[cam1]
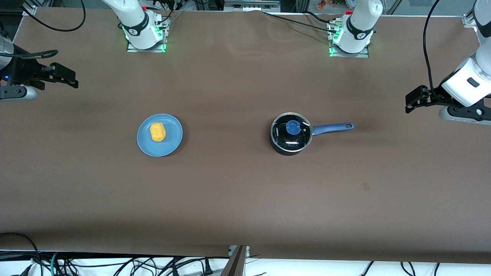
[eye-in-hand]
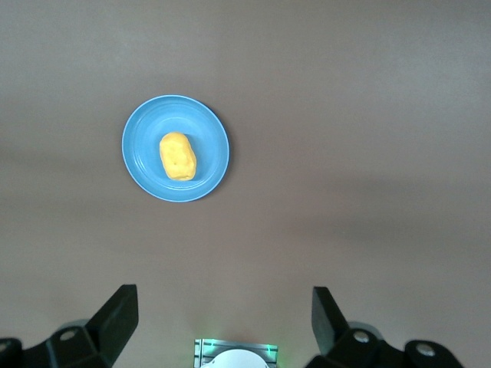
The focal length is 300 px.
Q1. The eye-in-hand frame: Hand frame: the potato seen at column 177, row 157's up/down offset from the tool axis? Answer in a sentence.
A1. Relative to where the jaws point in the wrist view, the potato seen at column 177, row 157 is 0.068 metres up.

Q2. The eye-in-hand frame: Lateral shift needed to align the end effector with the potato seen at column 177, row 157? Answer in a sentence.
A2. With respect to the gripper tips, the lateral displacement of the potato seen at column 177, row 157 is 0.108 metres to the left.

